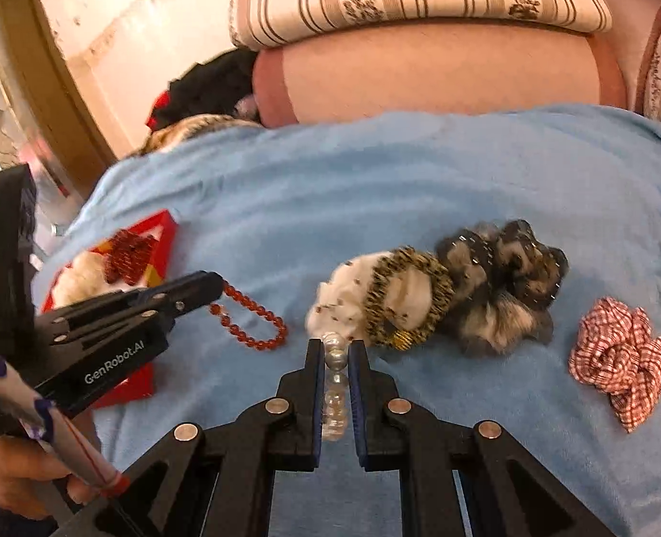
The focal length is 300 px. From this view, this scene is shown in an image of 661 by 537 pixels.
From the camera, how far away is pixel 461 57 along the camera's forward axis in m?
0.378

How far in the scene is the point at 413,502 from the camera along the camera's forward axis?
43 millimetres

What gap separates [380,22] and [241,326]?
0.537 m

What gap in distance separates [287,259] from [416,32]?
0.461m

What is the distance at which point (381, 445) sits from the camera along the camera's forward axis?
0.064 meters

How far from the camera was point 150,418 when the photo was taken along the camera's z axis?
18.5cm

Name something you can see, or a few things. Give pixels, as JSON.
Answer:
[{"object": "red bead bracelet", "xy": [253, 319]}]

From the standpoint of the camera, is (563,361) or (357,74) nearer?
(563,361)

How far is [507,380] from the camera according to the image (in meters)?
0.146

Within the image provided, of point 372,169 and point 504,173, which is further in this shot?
point 372,169

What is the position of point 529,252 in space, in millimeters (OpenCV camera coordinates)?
(119, -10, 148)

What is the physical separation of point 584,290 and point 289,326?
23.4 cm

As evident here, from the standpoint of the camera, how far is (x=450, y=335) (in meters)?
0.169

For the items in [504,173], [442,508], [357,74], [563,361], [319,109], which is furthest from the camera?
[319,109]

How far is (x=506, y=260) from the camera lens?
0.524ft

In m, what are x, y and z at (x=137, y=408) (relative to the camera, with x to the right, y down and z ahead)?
(-0.169, 0.121, 0.195)

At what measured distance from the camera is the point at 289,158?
15.02 inches

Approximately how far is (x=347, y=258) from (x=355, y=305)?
0.321ft
